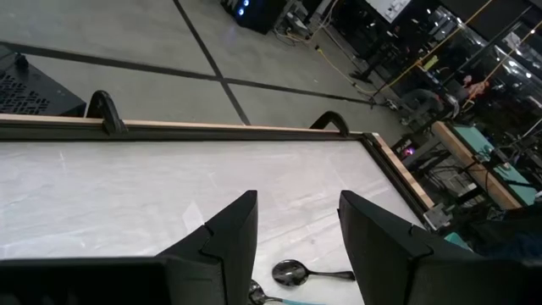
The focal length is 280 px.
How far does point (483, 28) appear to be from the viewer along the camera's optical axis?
3798mm

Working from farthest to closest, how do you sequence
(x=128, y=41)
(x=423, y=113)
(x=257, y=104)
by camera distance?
(x=423, y=113), (x=257, y=104), (x=128, y=41)

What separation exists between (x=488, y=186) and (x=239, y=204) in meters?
2.107

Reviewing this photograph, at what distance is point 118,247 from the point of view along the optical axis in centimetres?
29.8

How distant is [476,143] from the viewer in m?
2.091

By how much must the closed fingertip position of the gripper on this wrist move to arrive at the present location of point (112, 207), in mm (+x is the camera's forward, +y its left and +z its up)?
(211, 200, -43)

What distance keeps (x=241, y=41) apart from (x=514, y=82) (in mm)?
3473

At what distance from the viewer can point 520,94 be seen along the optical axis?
342.7 cm

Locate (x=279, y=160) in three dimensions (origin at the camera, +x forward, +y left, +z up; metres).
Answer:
(0.565, -0.011, -0.011)

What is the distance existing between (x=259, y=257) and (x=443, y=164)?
3080 mm

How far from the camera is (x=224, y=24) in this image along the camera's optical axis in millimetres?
3109

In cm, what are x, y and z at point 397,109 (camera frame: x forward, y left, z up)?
(451.5, -204.3, 75.0)

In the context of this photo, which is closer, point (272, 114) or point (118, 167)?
point (118, 167)

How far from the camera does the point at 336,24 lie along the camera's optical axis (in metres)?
5.474

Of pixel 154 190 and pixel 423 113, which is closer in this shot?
pixel 154 190

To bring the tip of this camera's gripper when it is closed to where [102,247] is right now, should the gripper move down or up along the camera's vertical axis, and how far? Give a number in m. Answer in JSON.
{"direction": "down", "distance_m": 0.079}

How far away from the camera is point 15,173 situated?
288 mm

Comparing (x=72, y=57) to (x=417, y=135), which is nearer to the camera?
(x=72, y=57)

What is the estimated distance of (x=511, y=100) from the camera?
3469mm

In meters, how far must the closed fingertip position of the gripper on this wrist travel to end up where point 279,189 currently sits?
0.404

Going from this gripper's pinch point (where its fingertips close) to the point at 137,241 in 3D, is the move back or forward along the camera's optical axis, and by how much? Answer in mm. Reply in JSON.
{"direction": "forward", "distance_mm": 203}

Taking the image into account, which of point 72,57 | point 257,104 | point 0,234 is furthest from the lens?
point 257,104

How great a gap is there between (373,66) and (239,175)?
482.6cm

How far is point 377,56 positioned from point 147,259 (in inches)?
214.41

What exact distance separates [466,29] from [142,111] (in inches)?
166.25

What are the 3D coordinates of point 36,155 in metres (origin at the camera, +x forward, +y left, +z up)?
(0.310, 0.271, 0.000)

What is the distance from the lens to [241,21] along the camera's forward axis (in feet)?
10.902
